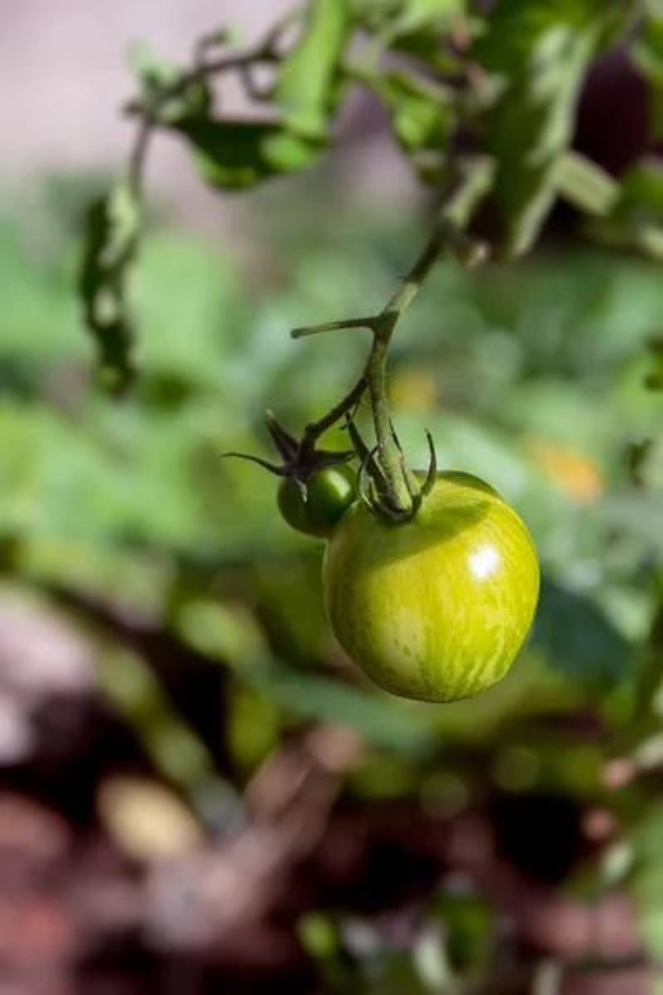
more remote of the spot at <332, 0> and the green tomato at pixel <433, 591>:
the spot at <332, 0>
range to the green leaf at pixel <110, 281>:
59.4cm
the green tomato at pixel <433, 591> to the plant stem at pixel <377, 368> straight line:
4.5cm
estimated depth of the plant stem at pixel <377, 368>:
41.3cm
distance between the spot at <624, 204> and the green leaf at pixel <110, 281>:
14.3cm
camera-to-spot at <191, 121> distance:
60.5cm
